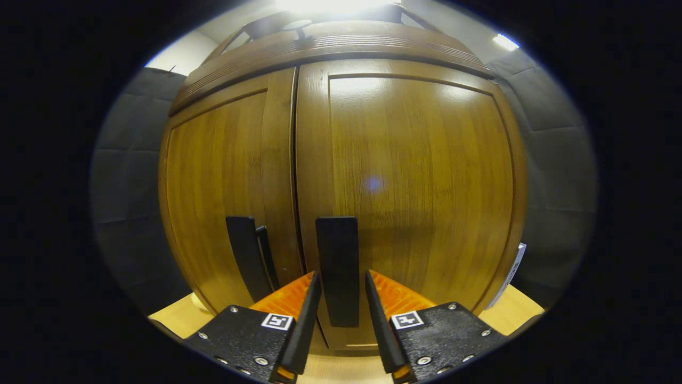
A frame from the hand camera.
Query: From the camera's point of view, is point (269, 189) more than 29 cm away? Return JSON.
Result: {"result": false}
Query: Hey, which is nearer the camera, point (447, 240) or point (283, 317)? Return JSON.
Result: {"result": "point (283, 317)"}
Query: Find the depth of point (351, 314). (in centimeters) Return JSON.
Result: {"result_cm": 13.9}
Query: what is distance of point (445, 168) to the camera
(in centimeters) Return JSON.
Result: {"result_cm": 14.4}
